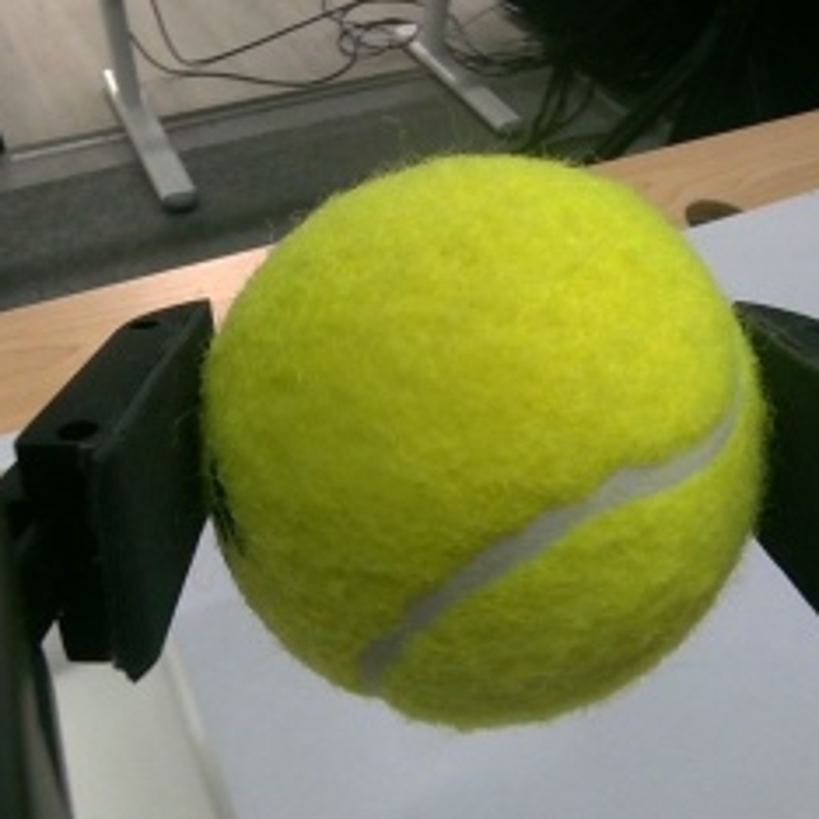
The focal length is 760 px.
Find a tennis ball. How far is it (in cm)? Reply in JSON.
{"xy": [484, 407], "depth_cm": 5.8}
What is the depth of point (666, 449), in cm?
6.1
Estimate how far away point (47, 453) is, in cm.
7.2
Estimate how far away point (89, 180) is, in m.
1.558
